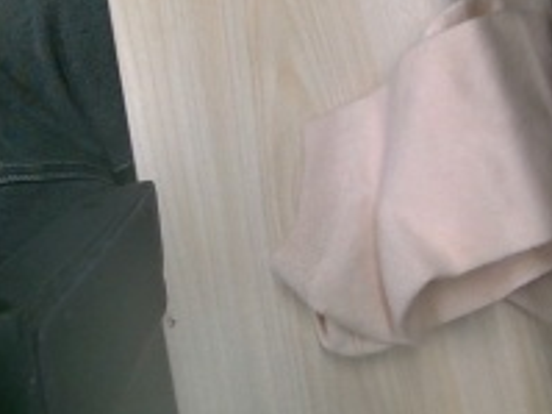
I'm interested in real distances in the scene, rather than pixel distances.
point-to-point distance the spot at pixel <348, 84>–the spot at pixel <300, 18> = 1.4in
the spot at pixel <206, 112> z distance from camera = 10.0in
depth of the spot at pixel <475, 304> = 8.4in
camera range to the spot at pixel <353, 229> = 9.2in
depth to the spot at pixel <237, 120> = 9.9in
depth to the spot at pixel <348, 84> = 9.4in
